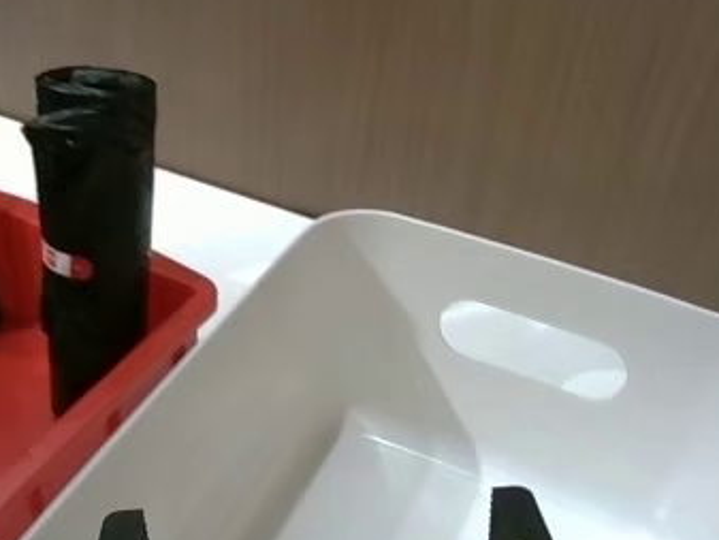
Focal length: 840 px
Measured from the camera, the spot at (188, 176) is 58 cm away.
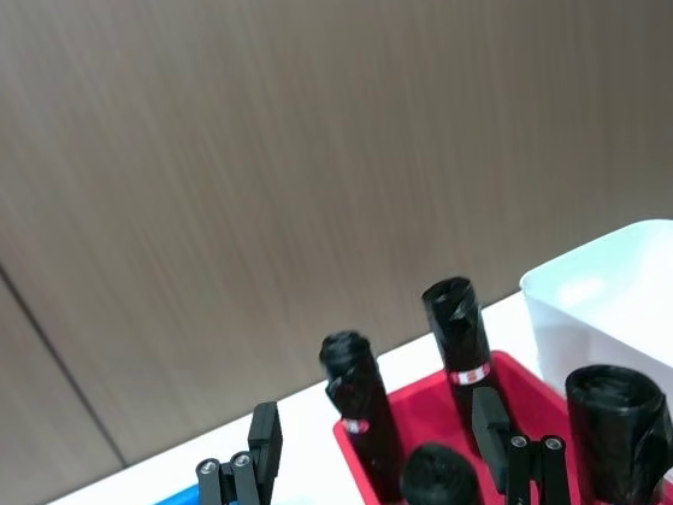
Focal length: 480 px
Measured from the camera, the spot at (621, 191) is 66 cm away.
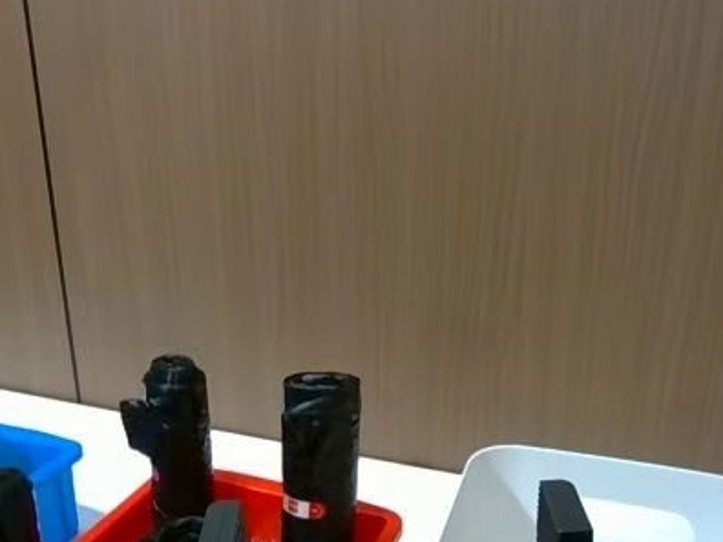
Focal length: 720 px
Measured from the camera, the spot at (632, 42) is 49 cm away.
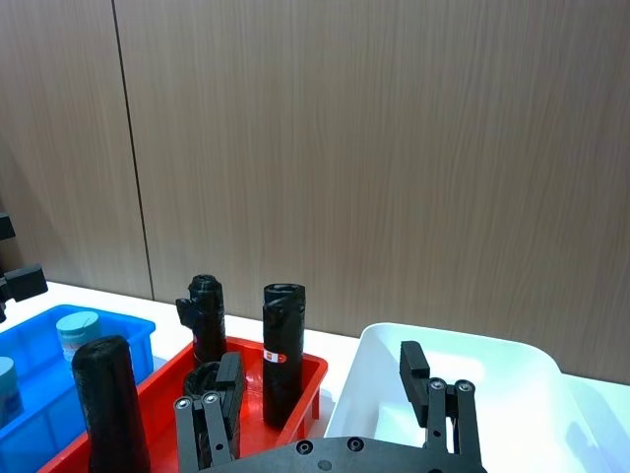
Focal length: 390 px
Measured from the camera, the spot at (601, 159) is 45 cm away.
